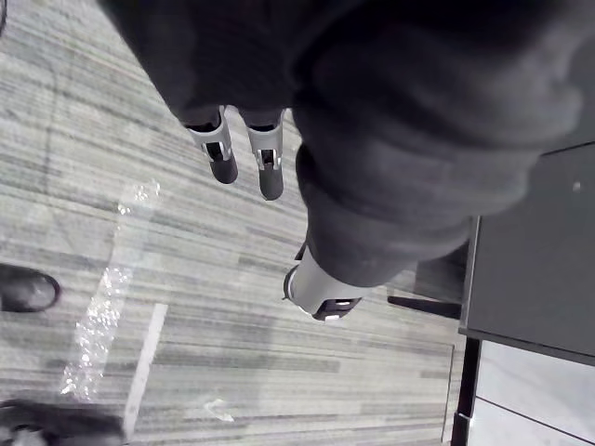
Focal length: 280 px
Relative to the camera, the surface at (342, 321) is deeper than the surface at (231, 43) by 0.674 m.
From the lens, the surface at (205, 179) is about 0.565 m away.
From where the picture was taken, the surface at (108, 155) is about 0.481 m away.
The camera is separated from the surface at (119, 403) by 0.482 m.
